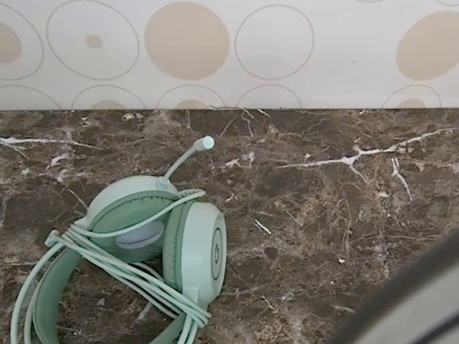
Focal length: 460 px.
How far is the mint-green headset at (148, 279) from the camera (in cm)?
47.6
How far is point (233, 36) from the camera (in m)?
0.579
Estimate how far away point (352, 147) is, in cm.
64.9
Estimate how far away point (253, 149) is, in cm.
62.5
